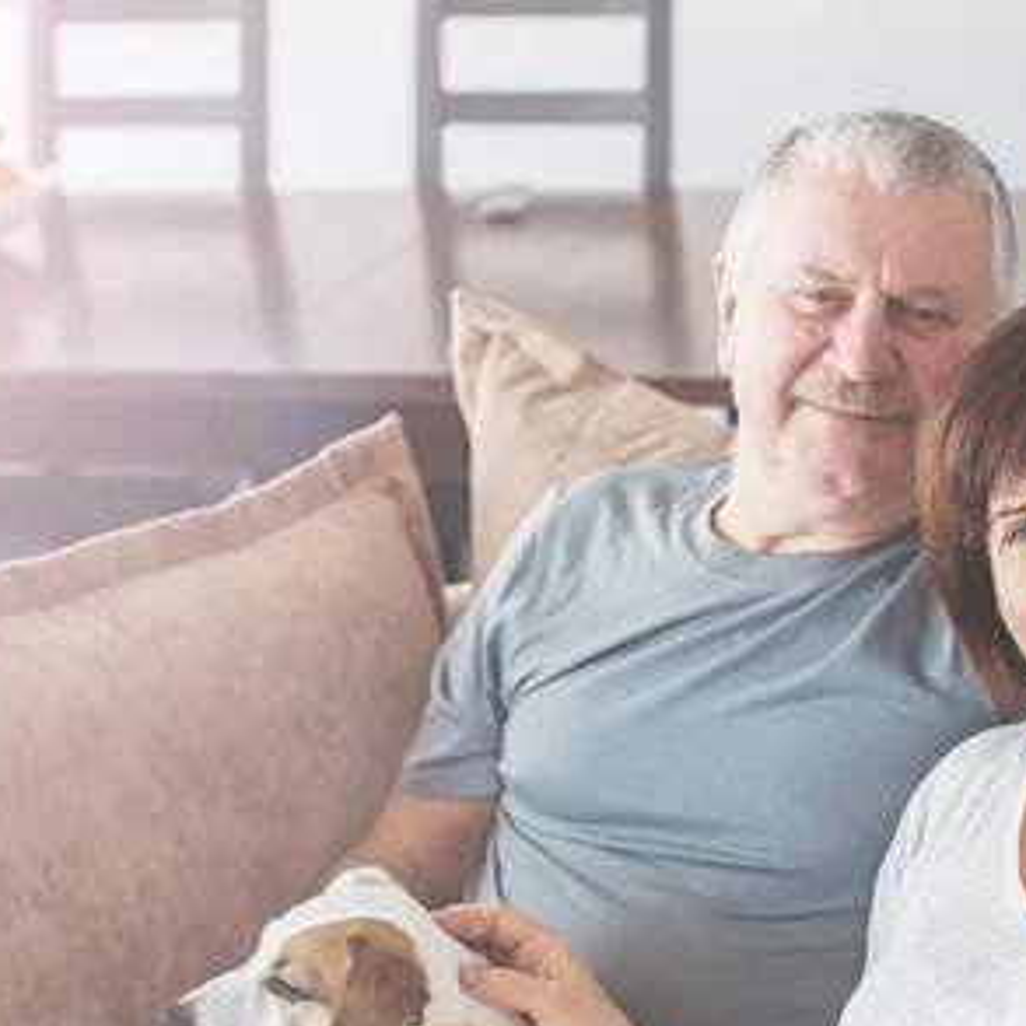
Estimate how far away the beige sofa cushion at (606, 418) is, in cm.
228.9
